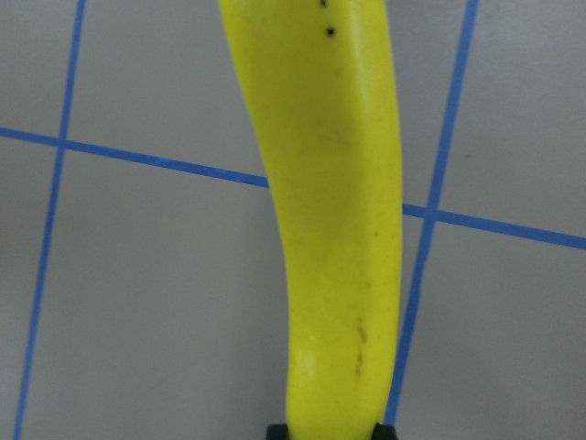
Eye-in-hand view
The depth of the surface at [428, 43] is 38.1 cm.
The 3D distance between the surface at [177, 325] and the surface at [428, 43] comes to 36.6 cm.
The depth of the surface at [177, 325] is 43.7 cm.
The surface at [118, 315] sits 45.2 cm from the camera.
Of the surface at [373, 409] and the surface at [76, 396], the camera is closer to the surface at [373, 409].
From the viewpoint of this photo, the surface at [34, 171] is 47.3 cm away.
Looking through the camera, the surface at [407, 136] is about 38.6 cm away.
